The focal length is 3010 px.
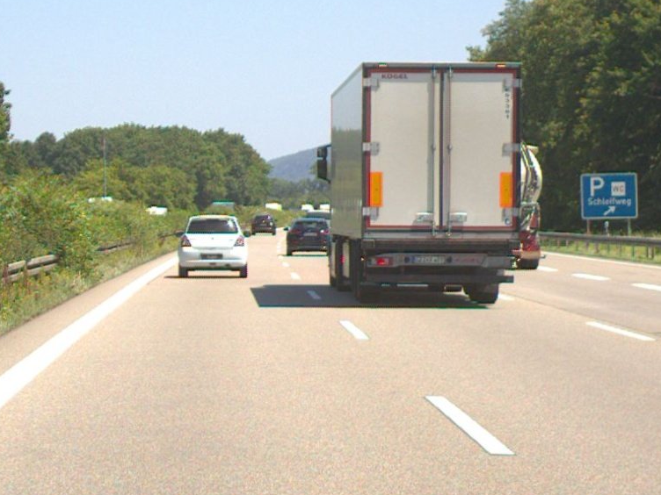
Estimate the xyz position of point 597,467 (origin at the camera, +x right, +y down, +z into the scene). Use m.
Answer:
(1.59, 1.30, 18.02)

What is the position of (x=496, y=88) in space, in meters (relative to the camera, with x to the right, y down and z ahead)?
(2.65, -2.53, 48.25)

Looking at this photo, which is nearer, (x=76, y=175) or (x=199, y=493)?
(x=199, y=493)

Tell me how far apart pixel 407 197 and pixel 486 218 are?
4.30 feet

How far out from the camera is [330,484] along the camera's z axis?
16.8m

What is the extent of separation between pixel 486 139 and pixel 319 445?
95.2 feet

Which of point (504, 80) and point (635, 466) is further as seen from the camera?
point (504, 80)

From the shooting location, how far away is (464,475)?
17.5 m

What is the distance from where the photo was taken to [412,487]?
16492 millimetres

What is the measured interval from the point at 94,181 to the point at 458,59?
17.4m

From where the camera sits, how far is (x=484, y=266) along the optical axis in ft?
163

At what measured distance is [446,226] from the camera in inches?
1895

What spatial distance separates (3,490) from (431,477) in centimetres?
252

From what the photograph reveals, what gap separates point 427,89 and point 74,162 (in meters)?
16.5

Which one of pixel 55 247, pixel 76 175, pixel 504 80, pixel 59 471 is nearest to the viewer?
pixel 59 471

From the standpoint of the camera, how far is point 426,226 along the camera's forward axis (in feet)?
158

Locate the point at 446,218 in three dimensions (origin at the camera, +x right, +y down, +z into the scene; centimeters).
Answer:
(187, -47, 4837)

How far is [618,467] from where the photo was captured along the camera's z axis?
1801 cm

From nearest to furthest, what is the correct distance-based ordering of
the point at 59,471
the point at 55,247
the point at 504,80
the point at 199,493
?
the point at 199,493
the point at 59,471
the point at 504,80
the point at 55,247

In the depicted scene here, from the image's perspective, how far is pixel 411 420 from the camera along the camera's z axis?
864 inches

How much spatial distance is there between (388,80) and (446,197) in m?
2.10

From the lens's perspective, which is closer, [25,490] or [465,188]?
[25,490]

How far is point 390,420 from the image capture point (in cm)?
2195
